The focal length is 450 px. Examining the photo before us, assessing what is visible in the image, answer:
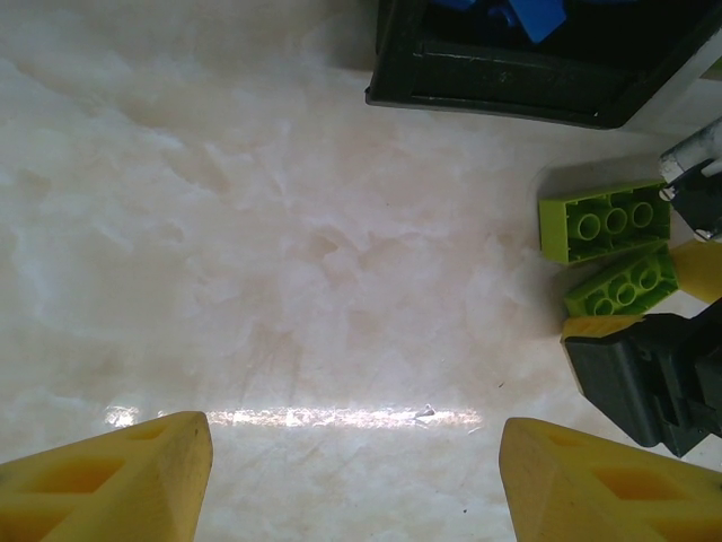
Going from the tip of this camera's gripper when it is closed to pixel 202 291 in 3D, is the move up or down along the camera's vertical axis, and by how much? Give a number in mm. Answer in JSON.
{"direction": "up", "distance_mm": 26}

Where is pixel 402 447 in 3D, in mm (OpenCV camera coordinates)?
(27, 95, 243)

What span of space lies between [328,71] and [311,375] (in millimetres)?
143

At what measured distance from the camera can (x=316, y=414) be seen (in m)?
0.227

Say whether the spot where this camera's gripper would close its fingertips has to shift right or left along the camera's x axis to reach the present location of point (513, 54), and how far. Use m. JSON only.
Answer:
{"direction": "right", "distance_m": 0.059}

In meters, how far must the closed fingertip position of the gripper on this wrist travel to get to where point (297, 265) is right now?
0.125

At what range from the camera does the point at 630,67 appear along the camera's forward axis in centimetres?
17.6

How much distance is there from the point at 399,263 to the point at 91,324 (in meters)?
0.143

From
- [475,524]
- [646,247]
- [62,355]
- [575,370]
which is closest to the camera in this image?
[62,355]

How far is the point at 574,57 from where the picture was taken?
17.6cm

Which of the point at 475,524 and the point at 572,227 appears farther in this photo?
the point at 475,524

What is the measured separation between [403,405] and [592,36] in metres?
0.191

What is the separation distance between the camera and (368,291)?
0.723 feet

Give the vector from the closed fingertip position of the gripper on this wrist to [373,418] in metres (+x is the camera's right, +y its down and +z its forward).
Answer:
(0.010, 0.042, 0.141)

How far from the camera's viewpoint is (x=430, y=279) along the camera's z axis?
227mm

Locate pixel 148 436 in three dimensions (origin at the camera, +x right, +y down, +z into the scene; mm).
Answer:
(-37, 29, 79)

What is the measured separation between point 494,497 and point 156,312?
0.723 feet

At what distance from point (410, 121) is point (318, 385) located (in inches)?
5.35

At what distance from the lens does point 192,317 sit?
202 mm

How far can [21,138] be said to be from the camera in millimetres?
173

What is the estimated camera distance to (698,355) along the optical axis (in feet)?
0.535

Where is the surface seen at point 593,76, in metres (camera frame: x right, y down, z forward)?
(0.097, -0.080, 0.176)

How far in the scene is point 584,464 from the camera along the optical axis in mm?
69

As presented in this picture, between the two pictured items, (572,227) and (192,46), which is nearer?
(192,46)

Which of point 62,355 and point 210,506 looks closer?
point 62,355

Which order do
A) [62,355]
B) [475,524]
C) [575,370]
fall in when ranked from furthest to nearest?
[475,524] → [575,370] → [62,355]

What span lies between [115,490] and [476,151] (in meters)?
0.205
